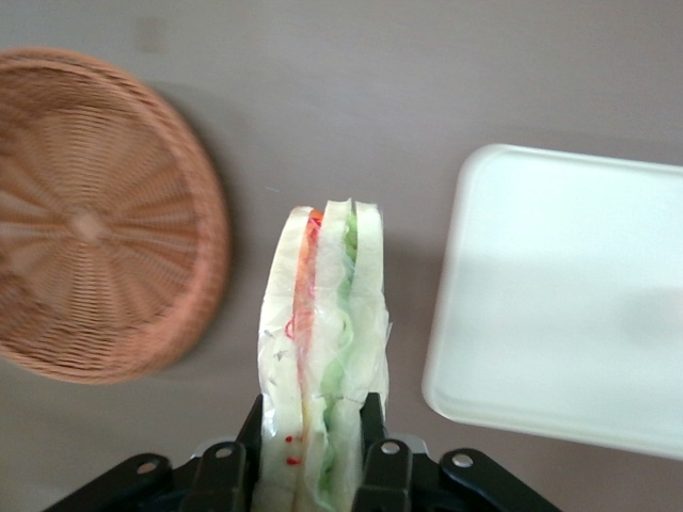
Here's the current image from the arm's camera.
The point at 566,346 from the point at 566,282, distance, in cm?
6.3 centimetres
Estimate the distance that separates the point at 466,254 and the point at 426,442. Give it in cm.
20.3 centimetres
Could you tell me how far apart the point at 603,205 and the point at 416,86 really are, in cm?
19.4 centimetres
